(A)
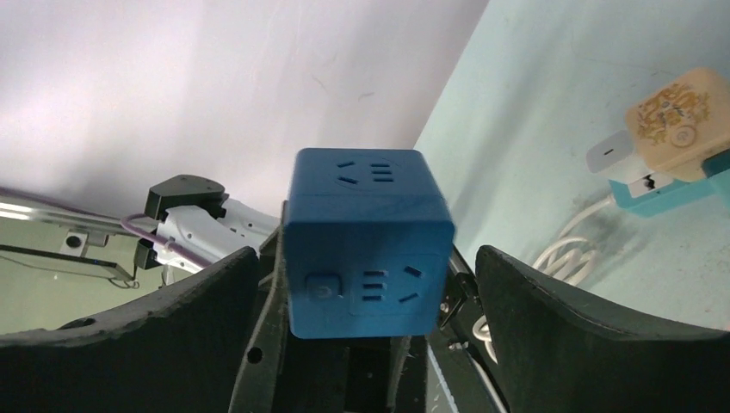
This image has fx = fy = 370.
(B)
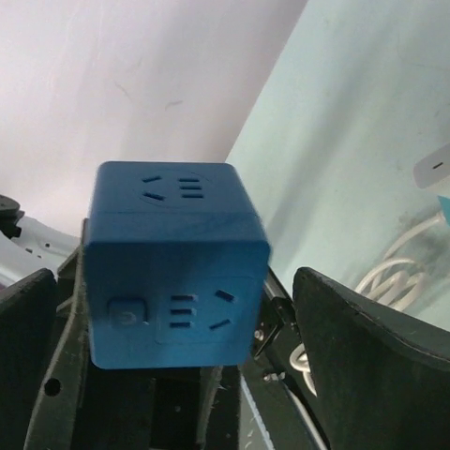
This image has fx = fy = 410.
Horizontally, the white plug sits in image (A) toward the right.
